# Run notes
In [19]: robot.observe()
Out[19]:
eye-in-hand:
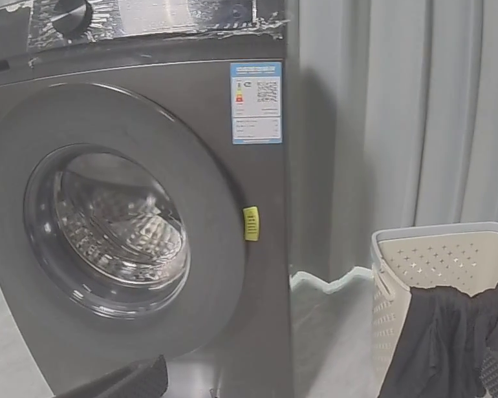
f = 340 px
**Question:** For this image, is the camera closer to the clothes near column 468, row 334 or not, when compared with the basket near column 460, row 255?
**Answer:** Yes

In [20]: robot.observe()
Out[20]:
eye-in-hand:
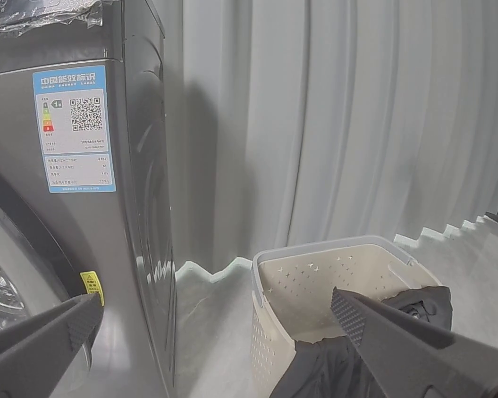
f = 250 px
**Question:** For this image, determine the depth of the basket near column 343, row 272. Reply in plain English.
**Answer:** Estimated at 0.650 m.

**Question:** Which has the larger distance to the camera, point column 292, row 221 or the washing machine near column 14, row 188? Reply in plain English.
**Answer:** That's point column 292, row 221.

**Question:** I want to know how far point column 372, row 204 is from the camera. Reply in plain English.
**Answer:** I'd estimate 1.000 m.

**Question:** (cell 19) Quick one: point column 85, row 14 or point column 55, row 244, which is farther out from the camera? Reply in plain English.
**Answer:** My answer is point column 55, row 244.

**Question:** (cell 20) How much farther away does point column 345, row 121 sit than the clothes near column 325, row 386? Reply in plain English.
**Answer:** Estimated 0.470 m.

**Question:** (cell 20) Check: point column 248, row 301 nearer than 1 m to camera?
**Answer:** Yes

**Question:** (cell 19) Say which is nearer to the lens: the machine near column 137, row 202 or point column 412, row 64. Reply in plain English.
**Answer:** The machine near column 137, row 202 is nearer the lens.

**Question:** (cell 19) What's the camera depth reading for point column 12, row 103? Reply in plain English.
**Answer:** Maybe 0.480 m.

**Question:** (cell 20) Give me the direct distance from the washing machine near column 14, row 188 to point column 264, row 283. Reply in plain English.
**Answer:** My estimate is 0.525 m.

